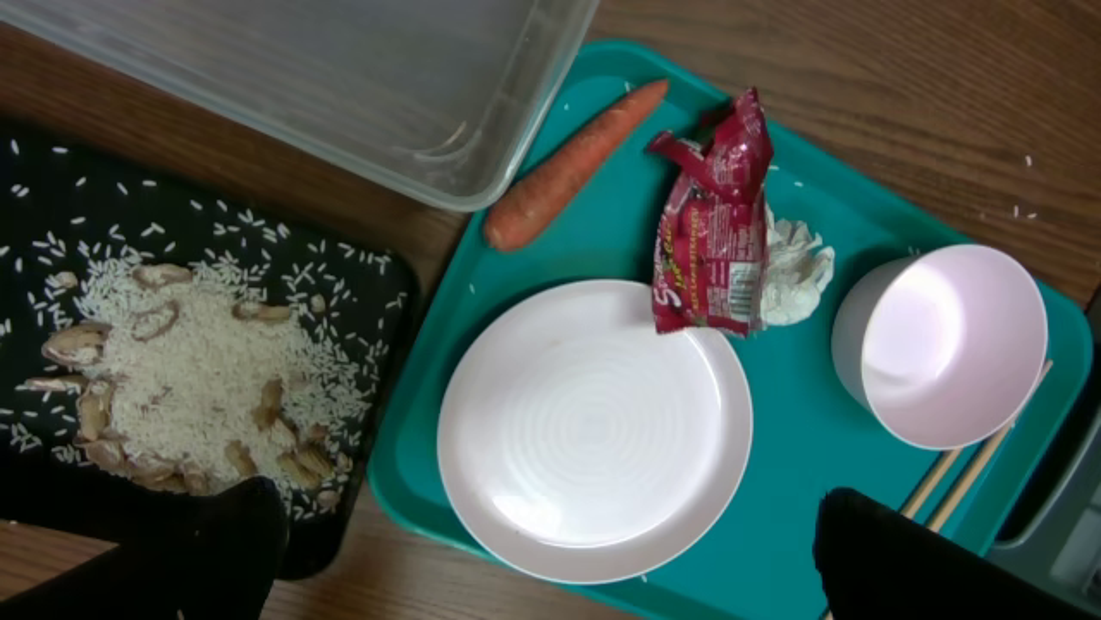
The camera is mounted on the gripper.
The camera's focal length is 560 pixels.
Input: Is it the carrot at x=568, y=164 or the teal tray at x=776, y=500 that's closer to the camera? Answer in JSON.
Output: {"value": "carrot"}
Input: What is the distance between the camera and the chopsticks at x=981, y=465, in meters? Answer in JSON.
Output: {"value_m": 0.38}
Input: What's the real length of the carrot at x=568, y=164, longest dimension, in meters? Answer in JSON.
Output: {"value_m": 0.13}
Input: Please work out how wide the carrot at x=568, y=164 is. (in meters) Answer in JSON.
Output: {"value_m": 0.02}
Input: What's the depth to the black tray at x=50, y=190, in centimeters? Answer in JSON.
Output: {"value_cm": 28}
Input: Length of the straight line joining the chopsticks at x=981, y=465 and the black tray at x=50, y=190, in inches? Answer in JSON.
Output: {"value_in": 23}
